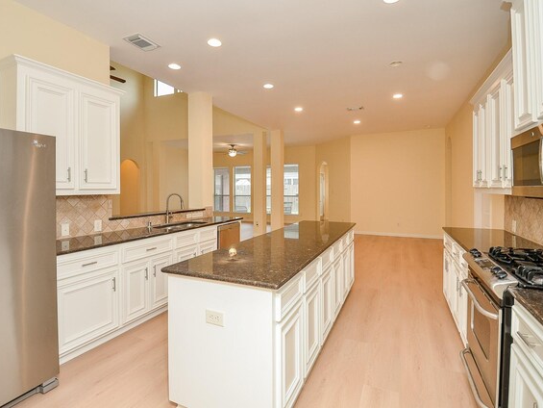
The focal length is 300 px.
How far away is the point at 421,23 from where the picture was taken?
111 inches

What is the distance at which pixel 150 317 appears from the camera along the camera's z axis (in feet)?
10.6

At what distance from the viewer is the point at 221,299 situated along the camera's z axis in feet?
5.46

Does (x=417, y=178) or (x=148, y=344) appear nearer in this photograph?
(x=148, y=344)

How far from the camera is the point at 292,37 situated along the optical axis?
3101 millimetres

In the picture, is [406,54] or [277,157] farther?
[277,157]

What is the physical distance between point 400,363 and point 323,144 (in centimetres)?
855

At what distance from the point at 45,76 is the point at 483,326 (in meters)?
3.66

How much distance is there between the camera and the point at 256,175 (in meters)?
7.44

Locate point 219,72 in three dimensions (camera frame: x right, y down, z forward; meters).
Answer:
(-0.68, -1.74, 4.04)

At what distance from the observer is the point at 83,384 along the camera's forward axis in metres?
2.16

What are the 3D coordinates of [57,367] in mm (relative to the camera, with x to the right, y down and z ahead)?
(-1490, 1135, 2165)

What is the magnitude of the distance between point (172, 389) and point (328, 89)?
4323 millimetres

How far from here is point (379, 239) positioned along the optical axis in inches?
311

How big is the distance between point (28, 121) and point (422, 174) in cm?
810

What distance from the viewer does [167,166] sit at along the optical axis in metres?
8.71

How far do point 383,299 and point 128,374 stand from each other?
280cm

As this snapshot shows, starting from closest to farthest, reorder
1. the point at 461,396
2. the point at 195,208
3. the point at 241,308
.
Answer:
the point at 241,308, the point at 461,396, the point at 195,208

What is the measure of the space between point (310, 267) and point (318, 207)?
8.75 m

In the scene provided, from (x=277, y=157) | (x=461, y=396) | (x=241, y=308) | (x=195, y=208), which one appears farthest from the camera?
(x=277, y=157)

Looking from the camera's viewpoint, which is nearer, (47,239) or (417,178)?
(47,239)

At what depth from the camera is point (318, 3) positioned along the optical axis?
2538 mm

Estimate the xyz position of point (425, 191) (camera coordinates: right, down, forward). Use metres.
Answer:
(4.13, -0.35, 7.92)
